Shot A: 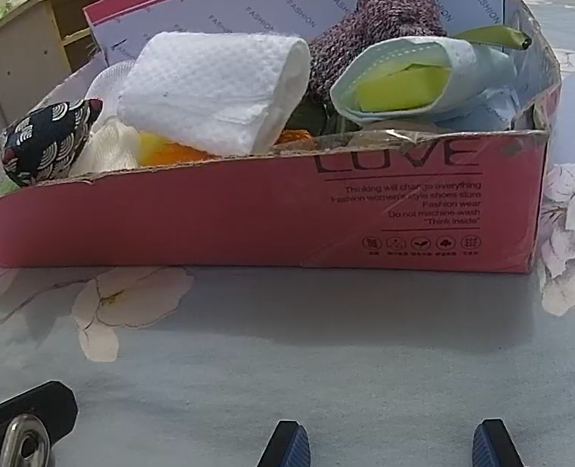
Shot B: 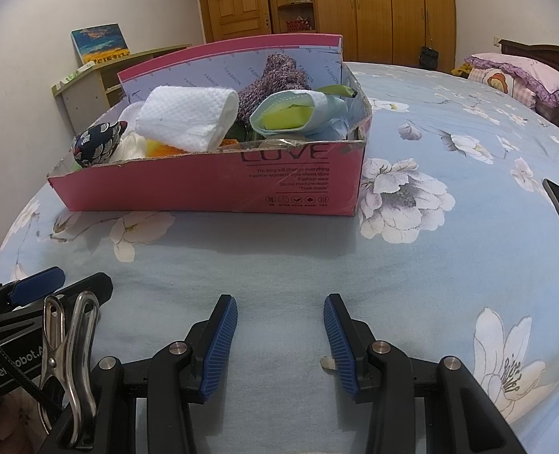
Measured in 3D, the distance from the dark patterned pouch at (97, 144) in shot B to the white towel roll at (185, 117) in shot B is seven centimetres.
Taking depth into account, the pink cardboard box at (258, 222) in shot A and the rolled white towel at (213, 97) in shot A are five centimetres apart.
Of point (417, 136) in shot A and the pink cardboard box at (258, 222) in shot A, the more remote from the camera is the pink cardboard box at (258, 222) in shot A.
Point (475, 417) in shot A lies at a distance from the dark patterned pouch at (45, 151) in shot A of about eighteen centimetres.
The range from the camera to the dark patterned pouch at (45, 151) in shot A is seventeen centimetres.
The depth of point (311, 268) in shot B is thirteen centimetres.
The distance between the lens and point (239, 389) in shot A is thirteen centimetres.
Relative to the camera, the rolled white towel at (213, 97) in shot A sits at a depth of seventeen centimetres.
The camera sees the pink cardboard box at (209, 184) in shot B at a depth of fourteen centimetres.
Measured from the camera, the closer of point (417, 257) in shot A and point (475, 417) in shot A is point (475, 417) in shot A.
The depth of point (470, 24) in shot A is twenty-three centimetres.
